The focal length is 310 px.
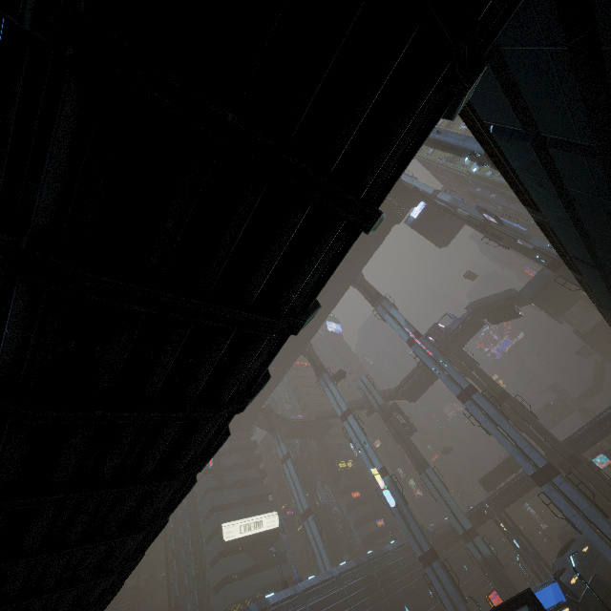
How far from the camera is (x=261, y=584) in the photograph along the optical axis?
4303 centimetres

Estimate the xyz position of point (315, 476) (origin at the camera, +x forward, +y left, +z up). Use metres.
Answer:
(63.00, -2.07, -35.34)

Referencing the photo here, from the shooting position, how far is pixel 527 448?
2842cm

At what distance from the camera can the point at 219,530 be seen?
45.5 metres

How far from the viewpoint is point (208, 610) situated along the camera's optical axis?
135 ft

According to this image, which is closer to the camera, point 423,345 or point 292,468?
point 423,345

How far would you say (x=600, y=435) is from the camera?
37781mm

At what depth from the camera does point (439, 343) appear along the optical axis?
1924 inches

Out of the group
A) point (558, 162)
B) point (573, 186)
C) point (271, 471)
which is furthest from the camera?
point (271, 471)

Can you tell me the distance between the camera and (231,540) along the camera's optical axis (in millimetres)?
44938

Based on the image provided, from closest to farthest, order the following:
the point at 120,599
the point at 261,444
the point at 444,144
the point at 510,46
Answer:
the point at 510,46, the point at 444,144, the point at 120,599, the point at 261,444

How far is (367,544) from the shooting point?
57594 mm

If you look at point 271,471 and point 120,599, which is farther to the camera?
point 271,471

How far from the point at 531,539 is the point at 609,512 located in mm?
51250

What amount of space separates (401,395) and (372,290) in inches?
787

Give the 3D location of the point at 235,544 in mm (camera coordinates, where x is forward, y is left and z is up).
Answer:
(45281, 10401, -35447)

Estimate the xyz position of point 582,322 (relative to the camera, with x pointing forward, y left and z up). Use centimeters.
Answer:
(5356, -4862, -293)

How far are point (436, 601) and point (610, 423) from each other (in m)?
33.5

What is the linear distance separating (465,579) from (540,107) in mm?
68291

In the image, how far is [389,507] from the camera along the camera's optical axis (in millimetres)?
36875

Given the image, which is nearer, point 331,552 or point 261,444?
point 331,552

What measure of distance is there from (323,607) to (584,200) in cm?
4619

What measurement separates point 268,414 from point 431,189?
1871 inches
